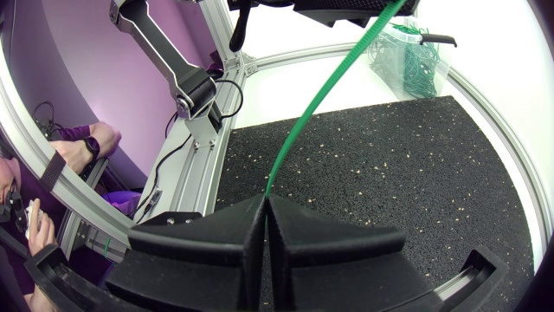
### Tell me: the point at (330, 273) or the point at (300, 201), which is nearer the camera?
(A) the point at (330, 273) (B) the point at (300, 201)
(A) the point at (330, 273)

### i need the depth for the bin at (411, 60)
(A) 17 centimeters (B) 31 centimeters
(B) 31 centimeters

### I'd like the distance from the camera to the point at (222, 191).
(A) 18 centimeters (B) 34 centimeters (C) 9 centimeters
(B) 34 centimeters

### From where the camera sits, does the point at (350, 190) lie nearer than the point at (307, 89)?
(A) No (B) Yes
(B) Yes

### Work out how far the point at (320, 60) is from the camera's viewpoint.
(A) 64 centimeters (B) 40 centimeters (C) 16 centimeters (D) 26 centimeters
(A) 64 centimeters

